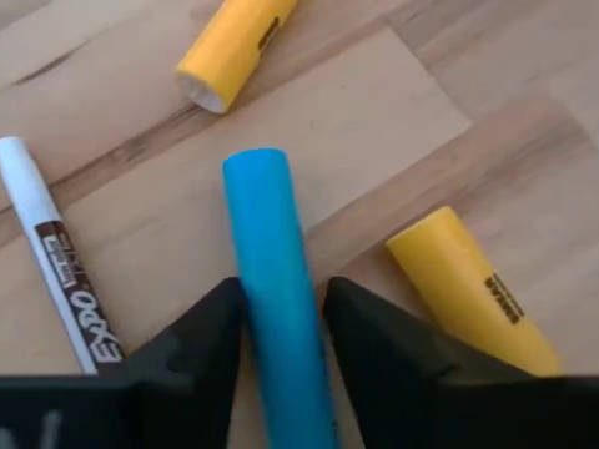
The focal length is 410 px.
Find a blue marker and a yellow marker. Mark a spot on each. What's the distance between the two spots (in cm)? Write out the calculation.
Blue marker: pixel (266, 228), depth ≈ 9.6 cm
Yellow marker: pixel (216, 67), depth ≈ 11.1 cm
Gap in the image plane ≈ 4.6 cm
Depth gap = 11.1 - 9.6 = 1.5 cm
Total distance = √(gap in the image plane² + depth gap²) = √(4.6² + 1.5²) = 4.8 cm
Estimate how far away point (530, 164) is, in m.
0.116
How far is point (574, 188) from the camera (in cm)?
11.4
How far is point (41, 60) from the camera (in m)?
0.132
